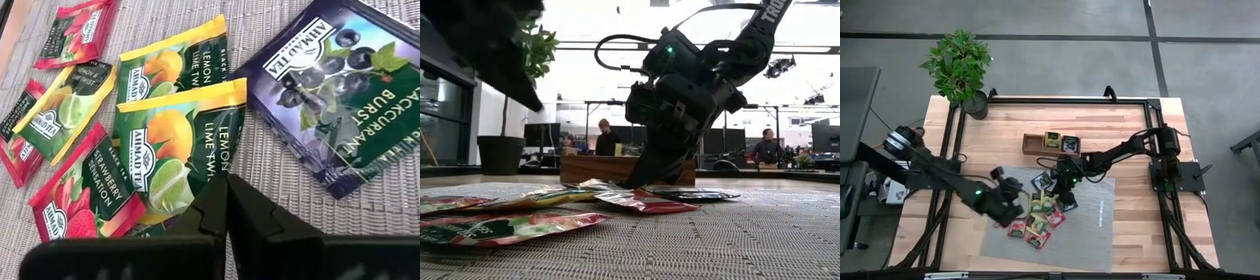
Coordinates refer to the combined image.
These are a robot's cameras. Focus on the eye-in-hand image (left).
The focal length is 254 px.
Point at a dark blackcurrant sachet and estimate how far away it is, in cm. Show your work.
Pixel: (341, 100)
Edges: (287, 145), (416, 30)
Apparent size = √((416 − 287)² + (145 − 30)²) = 173 px
Actual size ≈ 6.5 cm
Depth = focal length × actual size ÷ apparent size = 254 × 6.5 ÷ 173 = 9.5 cm
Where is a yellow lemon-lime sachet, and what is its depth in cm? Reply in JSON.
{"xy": [177, 143], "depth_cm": 12.8}
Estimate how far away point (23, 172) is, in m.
0.181
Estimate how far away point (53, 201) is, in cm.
15.2
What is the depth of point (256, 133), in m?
0.112
